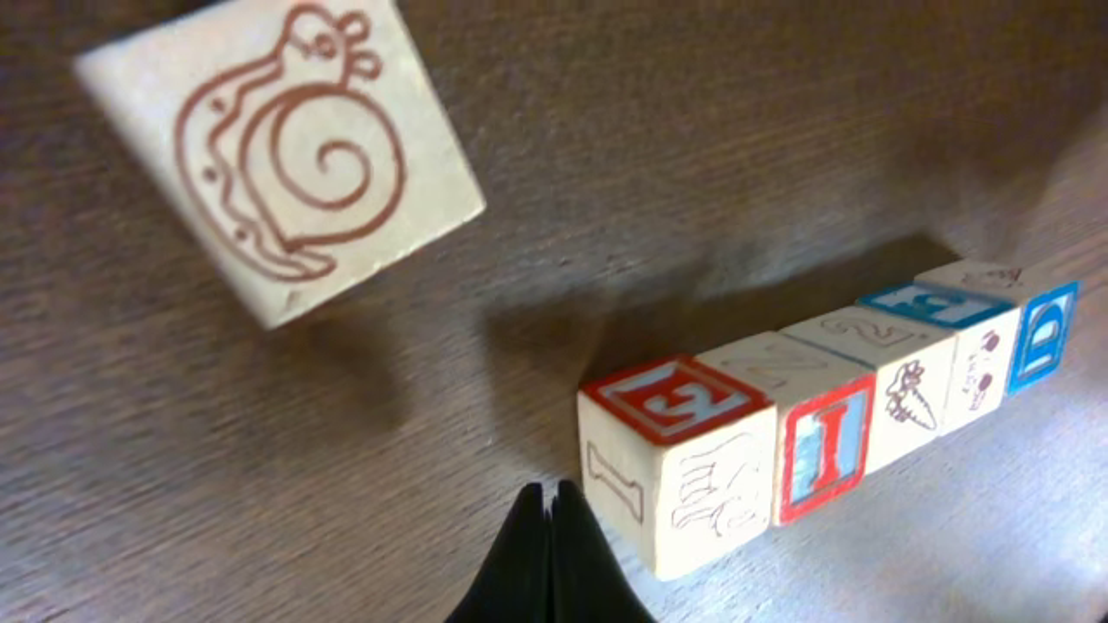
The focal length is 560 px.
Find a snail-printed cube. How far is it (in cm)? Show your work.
Location: (267, 97)
Edge pixels: (169, 198), (420, 58)
Size in the image = √((420 - 169)² + (198 - 58)²) = 287 px
True size ≈ 3.0 cm
Depth = focal length · true size / size in the image = 560 · 3.0 / 287 = 5.9 cm
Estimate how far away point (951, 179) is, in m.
0.17
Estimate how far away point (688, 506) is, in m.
0.11
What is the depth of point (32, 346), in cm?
7.8
